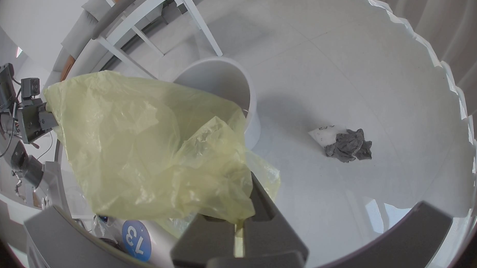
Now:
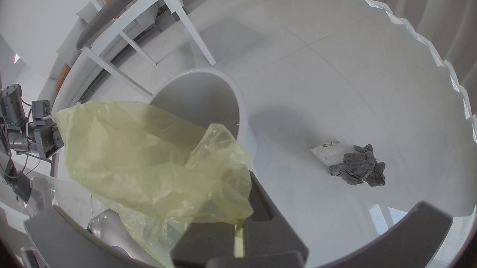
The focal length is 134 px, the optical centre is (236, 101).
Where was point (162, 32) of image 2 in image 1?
[168, 25]
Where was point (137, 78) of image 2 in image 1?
[145, 69]
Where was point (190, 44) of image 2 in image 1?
[195, 37]
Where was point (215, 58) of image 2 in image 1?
[222, 50]
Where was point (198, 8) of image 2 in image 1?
[203, 1]
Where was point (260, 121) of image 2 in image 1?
[263, 107]
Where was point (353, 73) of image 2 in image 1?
[349, 67]
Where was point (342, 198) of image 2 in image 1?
[336, 178]
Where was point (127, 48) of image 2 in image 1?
[134, 38]
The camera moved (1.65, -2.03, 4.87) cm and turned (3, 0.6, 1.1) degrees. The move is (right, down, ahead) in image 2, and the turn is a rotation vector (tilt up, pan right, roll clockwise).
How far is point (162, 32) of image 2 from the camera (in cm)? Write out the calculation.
In image 1: (168, 25)
Lens distortion: too large to triangulate
Estimated depth ≈ 108.8 cm
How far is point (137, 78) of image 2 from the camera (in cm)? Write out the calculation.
In image 1: (145, 69)
Lens distortion: too large to triangulate
Estimated depth ≈ 83.8 cm
